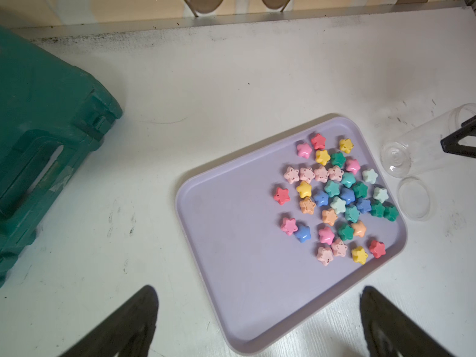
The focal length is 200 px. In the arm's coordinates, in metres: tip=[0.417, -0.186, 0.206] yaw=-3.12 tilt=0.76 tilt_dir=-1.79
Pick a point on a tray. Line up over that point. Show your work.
Tray: pixel (236, 252)
Going straight down, the gripper lands at: (229, 260)
Error right in the picture ≈ 0.009 m
Error up in the picture ≈ 0.009 m
Picture right, in the arm's axes = (cos(yaw), sin(yaw)) = (cos(-3.12), sin(-3.12)) = (-1.000, -0.022)
Picture up, in the arm's axes = (-sin(yaw), cos(yaw)) = (0.022, -1.000)
Move = error right · picture right + error up · picture up = 0.009 · (-1.000, -0.022) + 0.009 · (0.022, -1.000) = (-0.009, -0.009) m
Target = tip + move = (0.417, -0.186) + (-0.009, -0.009) = (0.408, -0.195) m
Length of the move = √((-0.009)² + (-0.009)²) = 0.013 m
Lined up before moving (within 0.02 m)? 0.013 < 0.02, so yes
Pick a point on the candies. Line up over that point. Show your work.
Candies: pixel (338, 205)
Going straight down, the gripper lands at: (229, 260)
Error right in the picture ≈ 0.157 m
Error up in the picture ≈ 0.070 m
Picture right, in the arm's axes = (cos(yaw), sin(yaw)) = (cos(-3.12), sin(-3.12)) = (-1.000, -0.022)
Picture up, in the arm's axes = (-sin(yaw), cos(yaw)) = (0.022, -1.000)
Move = error right · picture right + error up · picture up = 0.157 · (-1.000, -0.022) + 0.070 · (0.022, -1.000) = (-0.155, -0.073) m
Target = tip + move = (0.417, -0.186) + (-0.155, -0.073) = (0.262, -0.259) m
Length of the move = √((-0.155)² + (-0.073)²) = 0.171 m
Lined up before moving (within 0.02 m)? 0.171 ≥ 0.02, so no
